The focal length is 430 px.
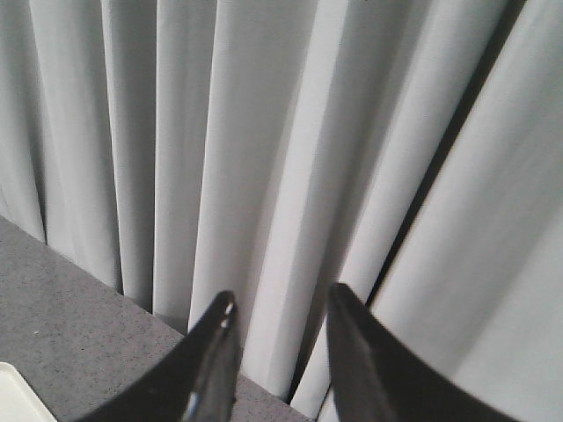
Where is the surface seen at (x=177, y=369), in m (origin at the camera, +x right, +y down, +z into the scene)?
(-0.017, 0.029, 0.074)

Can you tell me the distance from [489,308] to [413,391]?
43.7cm

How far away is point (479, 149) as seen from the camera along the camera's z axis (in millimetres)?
343

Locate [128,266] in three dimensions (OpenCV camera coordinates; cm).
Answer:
(-25.1, 11.1, 72.8)

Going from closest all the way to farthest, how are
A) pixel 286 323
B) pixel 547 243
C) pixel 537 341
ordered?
pixel 547 243 < pixel 537 341 < pixel 286 323

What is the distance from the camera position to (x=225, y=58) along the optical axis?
17.43 inches

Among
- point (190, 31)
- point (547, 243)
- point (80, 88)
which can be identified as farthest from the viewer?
point (80, 88)

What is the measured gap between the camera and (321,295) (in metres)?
0.547

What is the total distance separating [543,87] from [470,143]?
62 mm

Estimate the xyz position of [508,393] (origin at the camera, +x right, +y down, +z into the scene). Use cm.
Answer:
(24.1, 20.3, 45.9)

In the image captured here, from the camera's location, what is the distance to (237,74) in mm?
456

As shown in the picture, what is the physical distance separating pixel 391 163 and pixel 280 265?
7.96 inches

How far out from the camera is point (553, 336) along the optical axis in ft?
1.325

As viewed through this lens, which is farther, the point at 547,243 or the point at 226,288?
the point at 226,288

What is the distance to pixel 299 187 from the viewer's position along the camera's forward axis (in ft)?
1.508

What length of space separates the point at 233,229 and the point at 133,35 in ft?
0.901

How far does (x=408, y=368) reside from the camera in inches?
2.87

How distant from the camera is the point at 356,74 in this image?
0.387m

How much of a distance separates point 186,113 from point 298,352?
1.161 feet

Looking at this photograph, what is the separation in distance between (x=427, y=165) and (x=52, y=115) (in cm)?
53.9

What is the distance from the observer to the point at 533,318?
1.373 ft

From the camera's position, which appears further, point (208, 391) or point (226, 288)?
point (226, 288)

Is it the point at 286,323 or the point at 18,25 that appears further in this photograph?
the point at 18,25
